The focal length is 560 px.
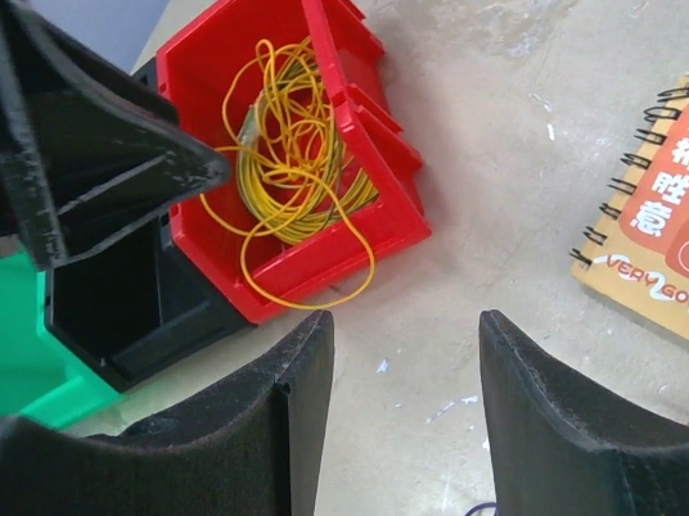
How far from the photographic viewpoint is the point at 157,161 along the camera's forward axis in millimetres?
223

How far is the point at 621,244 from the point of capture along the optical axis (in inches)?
8.99

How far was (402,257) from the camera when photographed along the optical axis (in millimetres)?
311

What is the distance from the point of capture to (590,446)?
0.189 feet

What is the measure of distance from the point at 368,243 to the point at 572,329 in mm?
106

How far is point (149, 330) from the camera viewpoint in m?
0.412

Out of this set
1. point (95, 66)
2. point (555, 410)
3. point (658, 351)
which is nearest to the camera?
point (555, 410)

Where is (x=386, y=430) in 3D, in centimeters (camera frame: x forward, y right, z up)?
(29.1, 2.2, -9.1)

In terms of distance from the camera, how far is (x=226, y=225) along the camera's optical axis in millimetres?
321

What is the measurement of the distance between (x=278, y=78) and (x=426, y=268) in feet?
0.563

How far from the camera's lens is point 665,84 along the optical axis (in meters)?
0.244

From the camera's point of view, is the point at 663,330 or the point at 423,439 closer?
the point at 663,330

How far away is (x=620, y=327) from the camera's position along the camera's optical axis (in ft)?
0.758

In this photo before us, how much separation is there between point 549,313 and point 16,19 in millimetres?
224

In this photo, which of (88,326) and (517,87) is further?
(88,326)

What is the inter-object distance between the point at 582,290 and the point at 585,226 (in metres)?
0.031

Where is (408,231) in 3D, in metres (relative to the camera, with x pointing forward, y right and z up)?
(0.275, 0.032, 0.013)

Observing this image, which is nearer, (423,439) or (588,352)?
(588,352)

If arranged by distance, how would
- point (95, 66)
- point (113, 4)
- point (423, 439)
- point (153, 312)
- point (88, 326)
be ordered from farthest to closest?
1. point (113, 4)
2. point (153, 312)
3. point (88, 326)
4. point (423, 439)
5. point (95, 66)

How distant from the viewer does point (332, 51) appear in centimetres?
27.3

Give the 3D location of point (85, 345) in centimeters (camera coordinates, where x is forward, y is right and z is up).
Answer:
(36.9, -16.0, -5.5)

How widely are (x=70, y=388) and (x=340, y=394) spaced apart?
0.198 m

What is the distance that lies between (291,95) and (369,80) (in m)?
0.072
